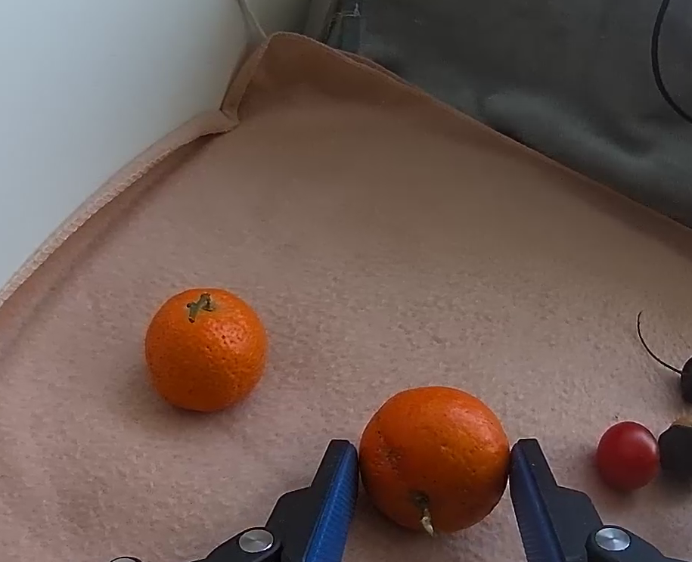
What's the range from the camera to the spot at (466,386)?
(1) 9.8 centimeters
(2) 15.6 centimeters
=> 2
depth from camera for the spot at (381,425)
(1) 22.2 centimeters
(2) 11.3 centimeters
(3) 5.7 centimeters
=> 2
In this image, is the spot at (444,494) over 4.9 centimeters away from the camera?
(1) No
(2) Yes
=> 2
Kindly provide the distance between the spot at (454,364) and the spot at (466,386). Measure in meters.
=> 0.010 meters
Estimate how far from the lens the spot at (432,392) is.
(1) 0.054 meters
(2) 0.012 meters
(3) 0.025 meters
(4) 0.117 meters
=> 4
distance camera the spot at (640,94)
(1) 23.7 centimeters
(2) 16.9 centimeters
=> 1
